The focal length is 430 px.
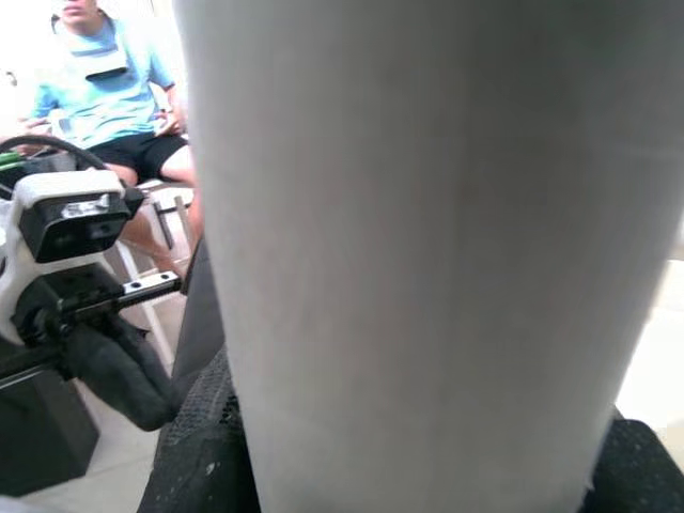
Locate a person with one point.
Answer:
(107, 95)

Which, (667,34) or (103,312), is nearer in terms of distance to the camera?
(667,34)

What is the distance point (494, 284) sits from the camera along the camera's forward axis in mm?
47

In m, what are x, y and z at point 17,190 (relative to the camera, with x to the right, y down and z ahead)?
(-0.166, -0.031, 0.218)

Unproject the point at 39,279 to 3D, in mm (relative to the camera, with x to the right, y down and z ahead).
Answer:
(-163, 15, 230)

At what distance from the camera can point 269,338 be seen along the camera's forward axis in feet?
0.186

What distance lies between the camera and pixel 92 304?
23.6 cm

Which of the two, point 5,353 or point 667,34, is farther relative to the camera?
point 5,353

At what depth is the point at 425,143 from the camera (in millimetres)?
42

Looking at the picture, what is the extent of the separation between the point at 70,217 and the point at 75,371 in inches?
3.30

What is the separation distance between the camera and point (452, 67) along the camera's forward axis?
0.129 ft

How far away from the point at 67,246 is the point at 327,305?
0.746ft

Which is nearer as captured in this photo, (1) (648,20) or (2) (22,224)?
(1) (648,20)

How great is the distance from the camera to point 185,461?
0.199ft

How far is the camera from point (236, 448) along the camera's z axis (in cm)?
6.4

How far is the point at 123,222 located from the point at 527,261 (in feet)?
0.788

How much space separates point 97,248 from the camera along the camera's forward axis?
241 mm
